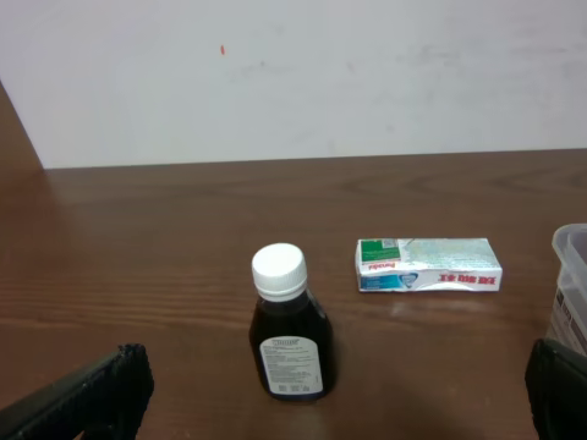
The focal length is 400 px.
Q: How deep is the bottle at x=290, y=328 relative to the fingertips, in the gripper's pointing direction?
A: Approximately 4.3 inches.
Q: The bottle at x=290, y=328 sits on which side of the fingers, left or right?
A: Left.
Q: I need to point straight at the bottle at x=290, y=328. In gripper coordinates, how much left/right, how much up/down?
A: 0.9 inches to the left; 3.4 inches down.
